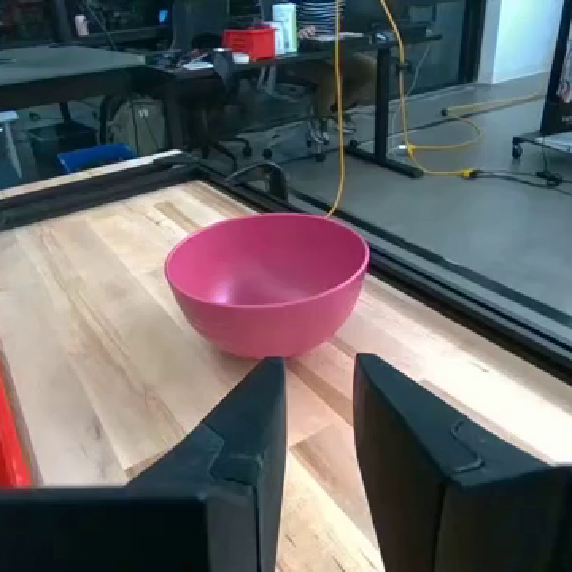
How big is the sideways gap from the hand to the dark pink bowl at (266, 270), and which way?
=> About 0.013 metres left.
how far in front of the tool tip is the dark pink bowl at (266, 270), along the approach
=> Approx. 0.325 metres.
